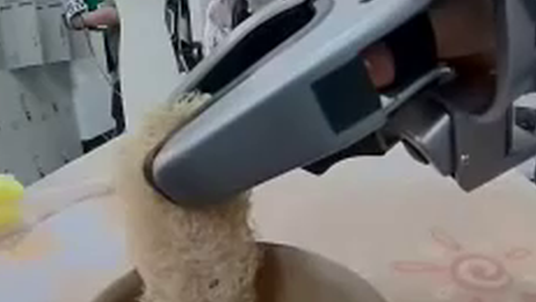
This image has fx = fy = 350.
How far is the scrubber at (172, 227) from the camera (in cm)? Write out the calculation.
Real size ≈ 4.8 cm
Edge pixels: (126, 237), (249, 211)
Size in pixels = √((249 − 126)² + (237 − 211)²) = 126 px
Depth = focal length × real size / size in pixels = 350 × 4.8 / 126 = 13.3 cm
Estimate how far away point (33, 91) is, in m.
2.25
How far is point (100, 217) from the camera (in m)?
0.32
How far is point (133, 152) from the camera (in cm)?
12.0
